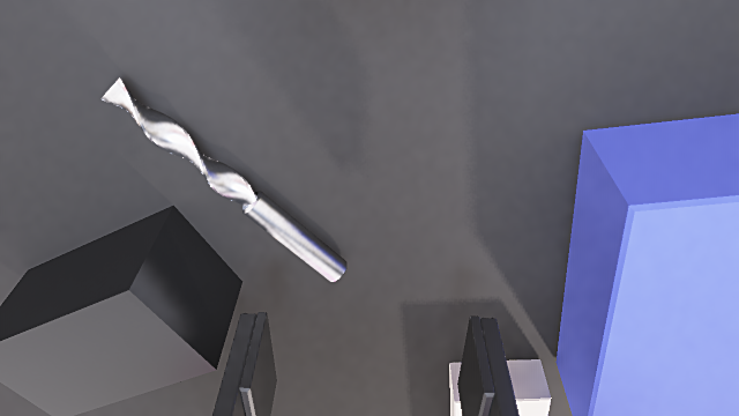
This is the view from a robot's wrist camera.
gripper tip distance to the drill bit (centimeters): 5
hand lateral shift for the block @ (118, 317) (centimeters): left 5
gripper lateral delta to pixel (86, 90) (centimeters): left 6
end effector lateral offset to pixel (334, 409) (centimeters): left 1
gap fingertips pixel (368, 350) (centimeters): 4
